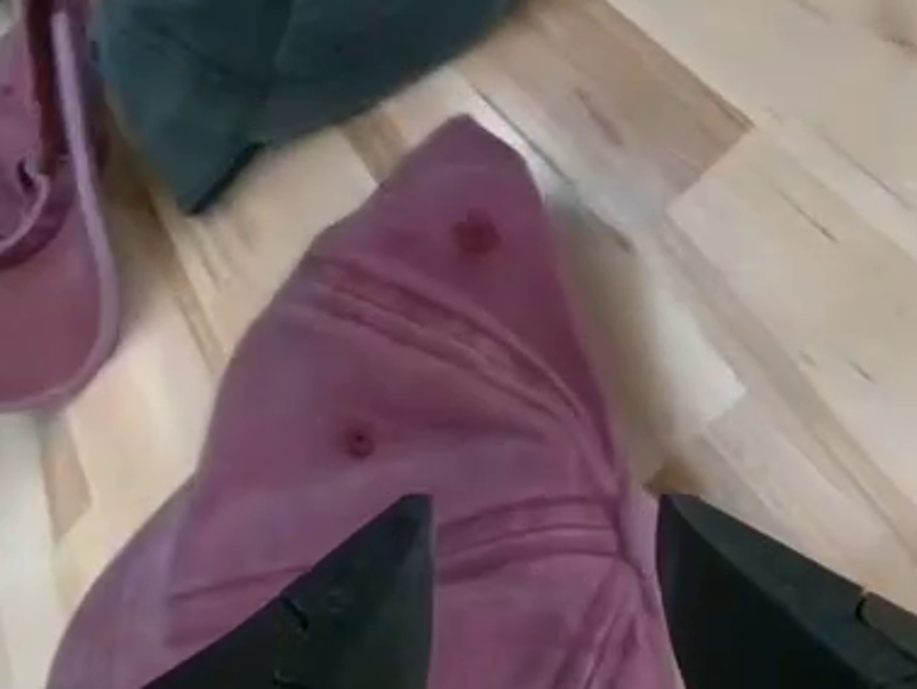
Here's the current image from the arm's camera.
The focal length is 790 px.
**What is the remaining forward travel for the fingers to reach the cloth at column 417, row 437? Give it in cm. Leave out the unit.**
5.6

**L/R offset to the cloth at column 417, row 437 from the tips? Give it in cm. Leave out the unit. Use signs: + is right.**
-2.4

